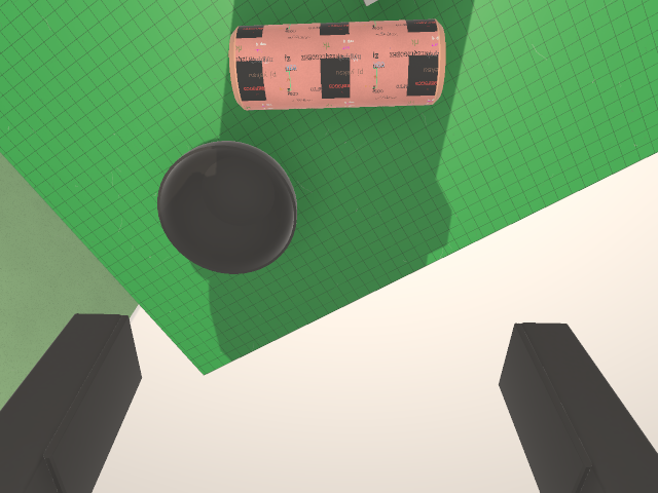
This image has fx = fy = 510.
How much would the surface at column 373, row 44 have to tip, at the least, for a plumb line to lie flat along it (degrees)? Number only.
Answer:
56
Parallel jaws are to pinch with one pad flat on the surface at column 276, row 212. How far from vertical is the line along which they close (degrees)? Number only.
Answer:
43
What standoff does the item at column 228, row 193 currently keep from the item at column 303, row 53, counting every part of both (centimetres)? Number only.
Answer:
2
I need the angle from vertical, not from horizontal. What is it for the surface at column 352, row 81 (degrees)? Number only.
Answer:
77
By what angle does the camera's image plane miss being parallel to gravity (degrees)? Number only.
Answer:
63
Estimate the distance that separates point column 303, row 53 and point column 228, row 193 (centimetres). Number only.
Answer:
14
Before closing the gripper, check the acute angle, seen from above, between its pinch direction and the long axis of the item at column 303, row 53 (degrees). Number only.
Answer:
3
